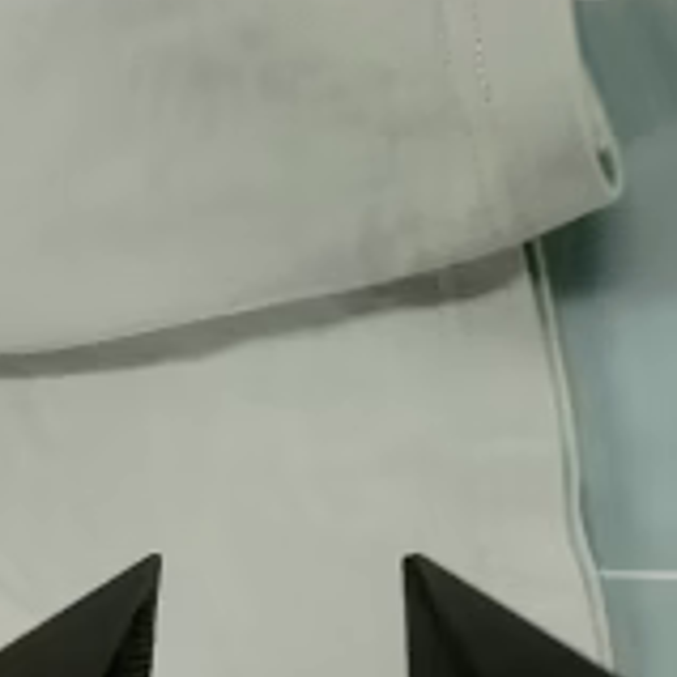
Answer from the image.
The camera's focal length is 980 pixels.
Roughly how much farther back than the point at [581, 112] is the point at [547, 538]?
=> The point at [547, 538] is farther by 3.5 cm.
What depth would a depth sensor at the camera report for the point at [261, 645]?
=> It's about 27.9 cm away.
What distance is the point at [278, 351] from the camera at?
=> I'd say 24.1 cm.
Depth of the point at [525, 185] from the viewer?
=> Looks like 19.5 cm.
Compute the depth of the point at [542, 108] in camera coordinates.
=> Estimated at 18.9 cm.
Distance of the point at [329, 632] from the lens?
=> The camera is 26.4 cm from the point at [329, 632].
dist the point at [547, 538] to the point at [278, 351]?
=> I'd say 7.7 cm.
